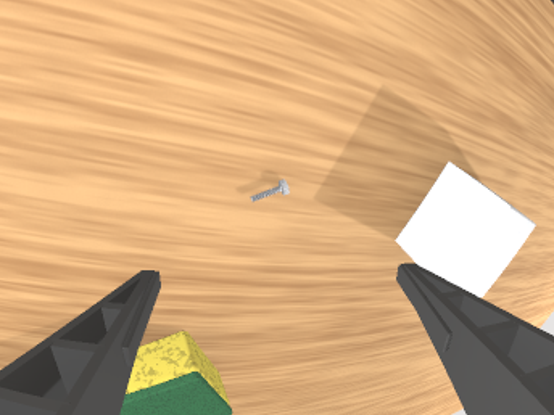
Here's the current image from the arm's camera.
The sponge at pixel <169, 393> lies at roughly 192 millimetres from the camera.
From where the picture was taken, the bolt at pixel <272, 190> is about 179 millimetres away.
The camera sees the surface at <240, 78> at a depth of 147 millimetres.
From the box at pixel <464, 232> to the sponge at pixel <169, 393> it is 184 millimetres.
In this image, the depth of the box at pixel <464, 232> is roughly 206 millimetres.
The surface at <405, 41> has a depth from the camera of 166 millimetres.
